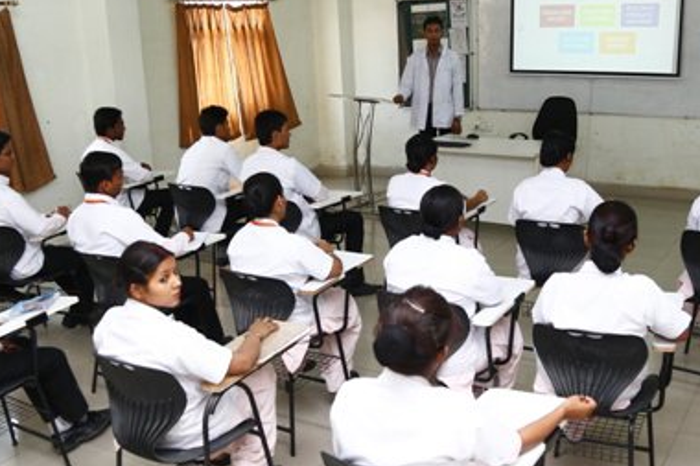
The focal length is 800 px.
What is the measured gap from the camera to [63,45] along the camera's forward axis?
22.7 ft

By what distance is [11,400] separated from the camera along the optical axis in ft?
14.2

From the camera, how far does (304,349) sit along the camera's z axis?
12.1 ft

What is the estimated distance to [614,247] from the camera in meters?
2.87

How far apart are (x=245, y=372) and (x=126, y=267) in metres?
0.54

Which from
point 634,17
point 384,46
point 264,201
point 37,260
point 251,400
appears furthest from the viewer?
point 384,46

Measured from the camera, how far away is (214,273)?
19.3ft

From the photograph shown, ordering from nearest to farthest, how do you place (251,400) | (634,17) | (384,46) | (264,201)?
(251,400), (264,201), (634,17), (384,46)

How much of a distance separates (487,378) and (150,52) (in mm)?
5325

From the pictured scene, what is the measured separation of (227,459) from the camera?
127 inches

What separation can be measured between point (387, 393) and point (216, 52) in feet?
22.3

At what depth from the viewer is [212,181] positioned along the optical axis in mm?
5851

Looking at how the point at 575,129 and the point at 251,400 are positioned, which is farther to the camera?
the point at 575,129

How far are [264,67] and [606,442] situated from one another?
20.9 feet

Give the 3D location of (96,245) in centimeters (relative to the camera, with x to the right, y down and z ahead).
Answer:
(-132, 7, 430)

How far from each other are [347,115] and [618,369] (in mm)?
7338

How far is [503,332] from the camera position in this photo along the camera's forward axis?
144 inches

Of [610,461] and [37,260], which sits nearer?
[610,461]

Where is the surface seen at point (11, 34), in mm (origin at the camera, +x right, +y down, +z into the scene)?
(-2586, -1520, 6457)

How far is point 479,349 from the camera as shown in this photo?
3.42 metres

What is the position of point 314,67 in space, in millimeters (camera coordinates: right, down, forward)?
(-414, -1966, 9712)

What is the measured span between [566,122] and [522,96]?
963mm

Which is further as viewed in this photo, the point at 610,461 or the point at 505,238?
the point at 505,238
